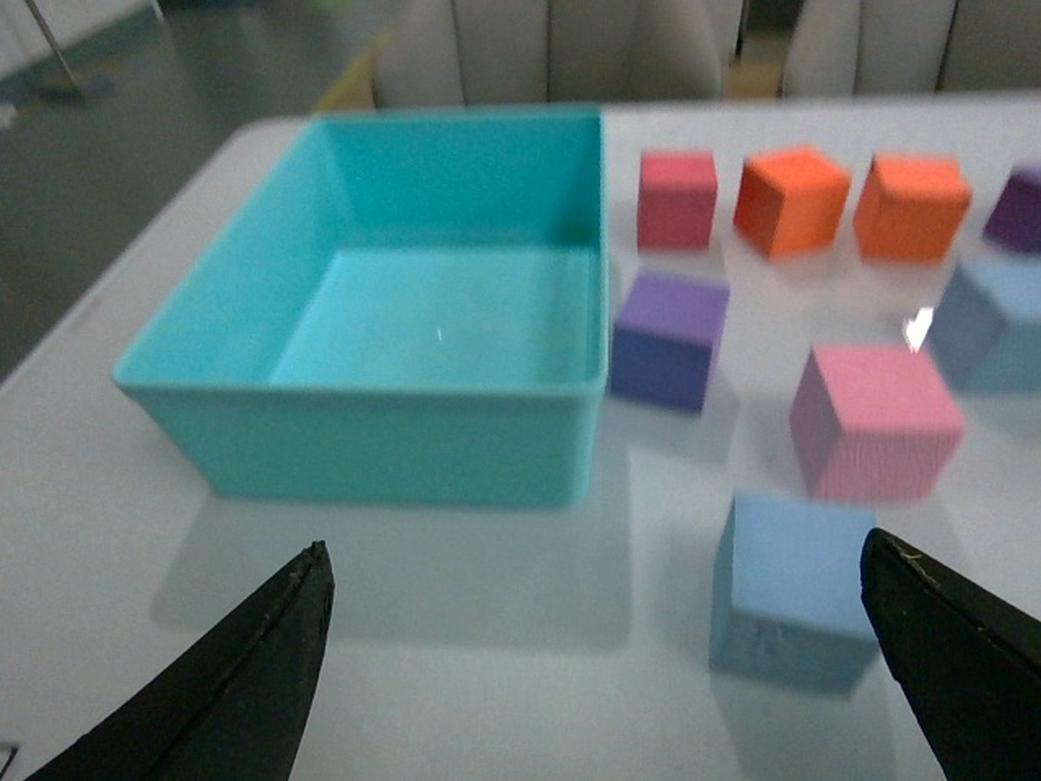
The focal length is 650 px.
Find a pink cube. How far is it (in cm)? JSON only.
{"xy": [875, 422], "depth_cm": 31.1}
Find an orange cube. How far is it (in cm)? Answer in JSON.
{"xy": [792, 191], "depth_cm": 47.7}
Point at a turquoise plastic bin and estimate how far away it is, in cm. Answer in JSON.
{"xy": [384, 334], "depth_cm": 48.1}
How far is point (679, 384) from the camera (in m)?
0.388
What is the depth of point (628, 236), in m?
0.556
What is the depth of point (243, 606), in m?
0.084
